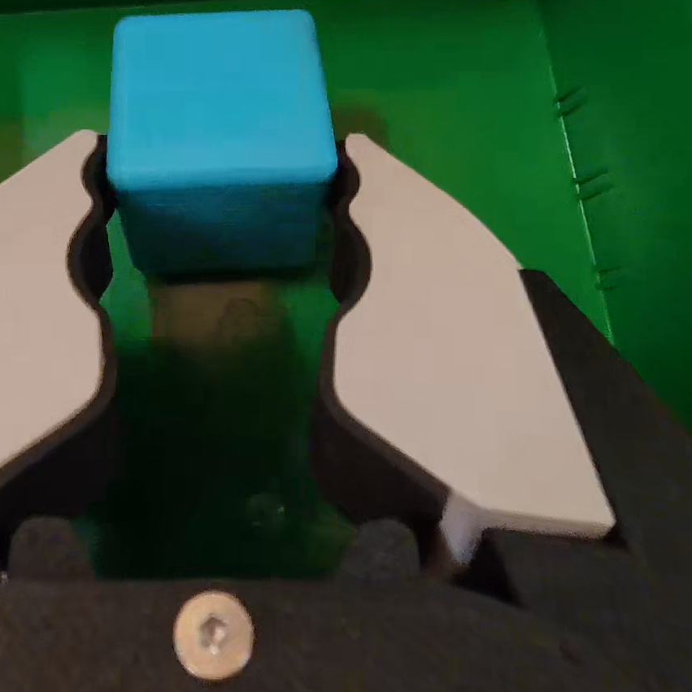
Q1. Along the viewing direction, how far away is the blue cube near (220, 127)?
A1. Roughly 10.9 centimeters.

Q2. Which has the larger depth value, the spot at (319, 18) or the spot at (406, 451)?
A2. The more distant is the spot at (319, 18).

Q3. How far is it from the blue cube near (220, 127) over to the spot at (615, 338)?
A3. The distance is about 11.6 centimeters.

Q4. How far into the scene is the spot at (615, 338), counting from the camera?
A4. Roughly 18.0 centimeters from the viewpoint.

Q5. Judge whether the spot at (65, 275) lies more than 5 centimeters away from the camera. Return a boolean.
A5. true

Q6. Where along the depth axis is the spot at (624, 426), counting from the camera?
A6. Roughly 8.1 centimeters from the viewpoint.

Q7. Next, the distance between the spot at (624, 426) and the spot at (65, 275).
A7. Best guess: 6.9 centimeters.

